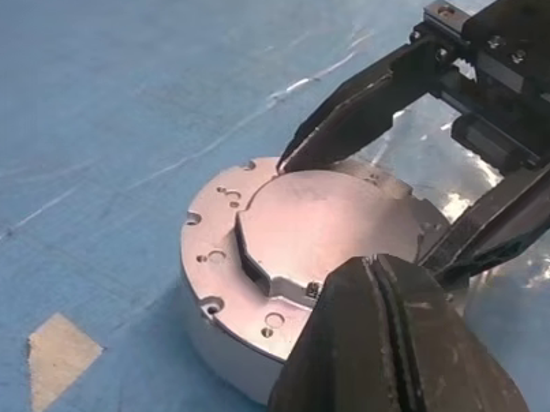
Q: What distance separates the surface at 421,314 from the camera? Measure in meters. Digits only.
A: 0.073
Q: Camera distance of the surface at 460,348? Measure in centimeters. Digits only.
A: 6.8
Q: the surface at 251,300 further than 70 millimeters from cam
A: Yes
